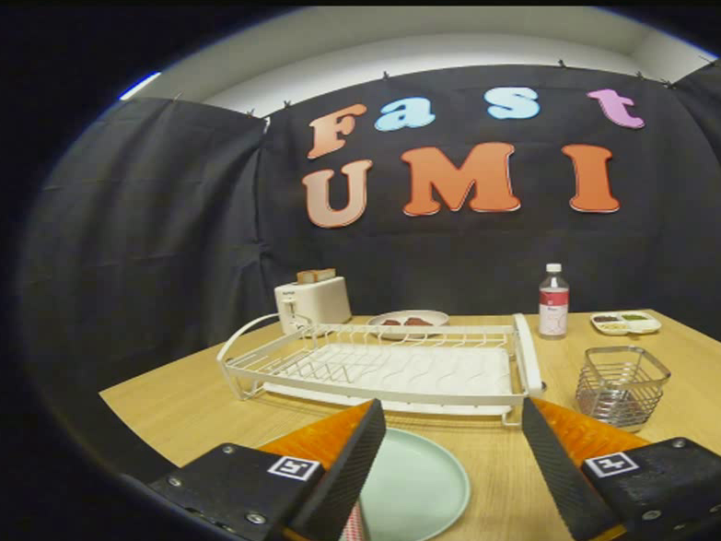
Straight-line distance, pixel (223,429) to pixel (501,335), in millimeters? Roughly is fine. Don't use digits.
five hundred forty-five millimetres
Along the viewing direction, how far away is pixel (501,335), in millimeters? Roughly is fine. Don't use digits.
five hundred fifty-six millimetres
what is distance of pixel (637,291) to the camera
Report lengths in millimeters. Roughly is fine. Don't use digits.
five hundred seventy-seven millimetres
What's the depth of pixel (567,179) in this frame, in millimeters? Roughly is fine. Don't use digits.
six hundred sixty-six millimetres
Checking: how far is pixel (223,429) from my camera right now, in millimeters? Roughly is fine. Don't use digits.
three hundred fifteen millimetres
